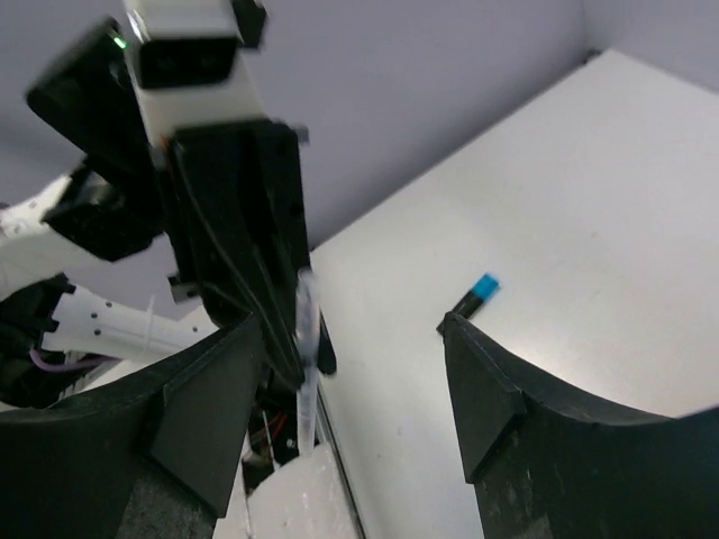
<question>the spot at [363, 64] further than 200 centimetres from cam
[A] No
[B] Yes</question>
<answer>[A] No</answer>
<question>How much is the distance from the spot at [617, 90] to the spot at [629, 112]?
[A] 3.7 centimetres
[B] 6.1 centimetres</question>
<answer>[B] 6.1 centimetres</answer>
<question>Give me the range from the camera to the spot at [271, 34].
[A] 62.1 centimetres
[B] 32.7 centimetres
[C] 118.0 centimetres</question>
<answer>[A] 62.1 centimetres</answer>
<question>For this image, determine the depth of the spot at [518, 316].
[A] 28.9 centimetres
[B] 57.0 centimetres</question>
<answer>[B] 57.0 centimetres</answer>
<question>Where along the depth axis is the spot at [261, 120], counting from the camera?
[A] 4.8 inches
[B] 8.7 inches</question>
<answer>[B] 8.7 inches</answer>
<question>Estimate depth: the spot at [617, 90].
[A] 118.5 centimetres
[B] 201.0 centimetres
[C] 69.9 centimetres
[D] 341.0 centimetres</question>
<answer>[C] 69.9 centimetres</answer>
